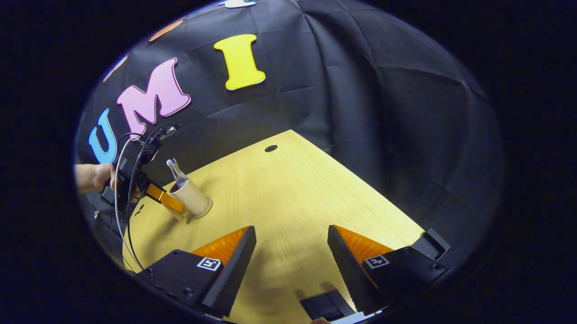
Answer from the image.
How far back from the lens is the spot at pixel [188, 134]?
The camera is 504 mm from the spot at pixel [188, 134].
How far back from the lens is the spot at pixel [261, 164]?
The camera is 481 mm from the spot at pixel [261, 164].
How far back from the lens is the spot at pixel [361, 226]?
The camera is 197 mm from the spot at pixel [361, 226].
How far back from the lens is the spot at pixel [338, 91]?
The camera is 497 mm from the spot at pixel [338, 91].
